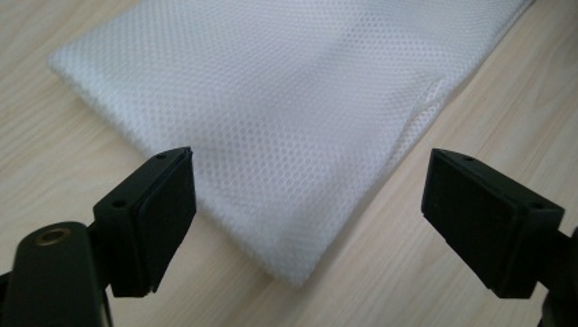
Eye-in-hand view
Q: In three-dimensional space, how far apart are the spot at pixel (x=23, y=226) and the cloth at (x=285, y=130)?
[A] 157 mm [B] 340 mm [C] 73 mm [D] 735 mm
A: [A]
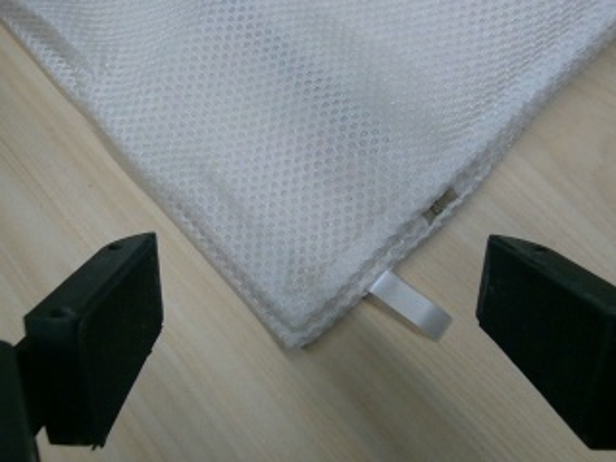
Q: In three-dimensional space, how far apart are the spot at pixel (x=70, y=428) and the spot at pixel (x=568, y=332)?
[A] 85 mm [B] 57 mm [C] 26 mm [D] 38 mm
A: [A]
